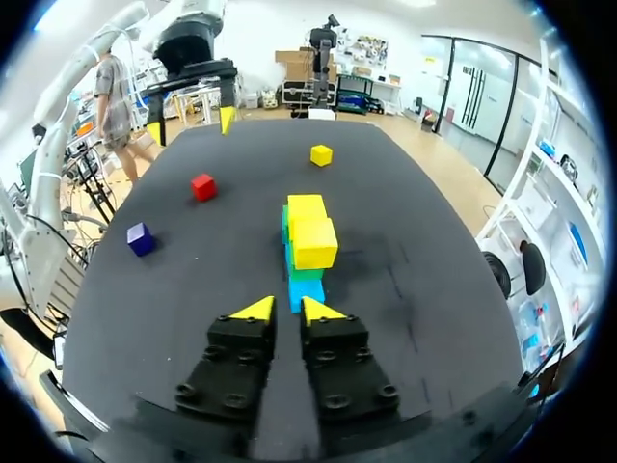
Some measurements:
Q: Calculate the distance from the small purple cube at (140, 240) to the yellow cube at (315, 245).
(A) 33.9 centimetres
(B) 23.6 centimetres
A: (B)
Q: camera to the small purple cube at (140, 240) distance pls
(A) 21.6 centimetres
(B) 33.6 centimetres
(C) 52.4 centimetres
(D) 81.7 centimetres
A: (A)
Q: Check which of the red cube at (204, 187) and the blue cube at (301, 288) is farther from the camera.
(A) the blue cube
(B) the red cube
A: (B)
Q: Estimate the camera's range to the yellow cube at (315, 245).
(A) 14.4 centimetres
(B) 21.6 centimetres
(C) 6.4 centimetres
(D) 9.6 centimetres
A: (A)
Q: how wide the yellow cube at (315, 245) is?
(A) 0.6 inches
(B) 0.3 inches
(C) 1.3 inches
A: (C)
